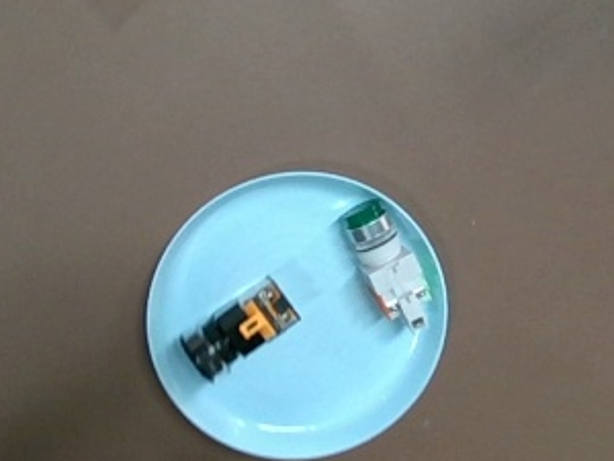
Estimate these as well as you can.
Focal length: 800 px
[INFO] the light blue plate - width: 0.18 meters.
